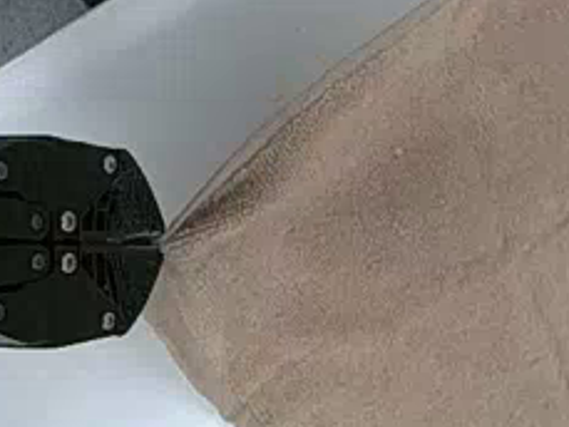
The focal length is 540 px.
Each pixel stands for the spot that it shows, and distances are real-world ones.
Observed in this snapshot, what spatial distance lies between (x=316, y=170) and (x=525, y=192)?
13.0cm

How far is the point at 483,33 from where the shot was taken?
0.953 feet

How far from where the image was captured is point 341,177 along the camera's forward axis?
29.3 cm

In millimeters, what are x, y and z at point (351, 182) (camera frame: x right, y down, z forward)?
(37, -17, 295)

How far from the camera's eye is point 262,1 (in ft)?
0.882

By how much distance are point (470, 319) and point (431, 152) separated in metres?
0.108

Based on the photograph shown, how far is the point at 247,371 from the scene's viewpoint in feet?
0.981

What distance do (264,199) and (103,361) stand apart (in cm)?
11.7

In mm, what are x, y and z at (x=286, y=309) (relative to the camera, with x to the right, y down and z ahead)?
(2, 52, 295)

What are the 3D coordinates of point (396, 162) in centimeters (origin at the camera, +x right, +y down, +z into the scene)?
(6.2, -2.8, 29.7)

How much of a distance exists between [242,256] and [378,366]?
10.7 centimetres

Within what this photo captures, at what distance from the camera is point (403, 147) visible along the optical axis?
29.5 centimetres

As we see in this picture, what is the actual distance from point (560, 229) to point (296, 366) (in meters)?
0.184

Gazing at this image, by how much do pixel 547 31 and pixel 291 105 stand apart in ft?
0.508

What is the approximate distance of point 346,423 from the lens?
318mm

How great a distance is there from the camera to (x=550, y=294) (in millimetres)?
330

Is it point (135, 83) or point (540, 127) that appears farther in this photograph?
point (540, 127)

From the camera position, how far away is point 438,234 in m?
0.307

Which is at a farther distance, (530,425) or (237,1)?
(530,425)

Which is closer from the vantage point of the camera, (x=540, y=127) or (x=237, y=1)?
(x=237, y=1)

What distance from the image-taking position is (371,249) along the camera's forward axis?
11.83 inches
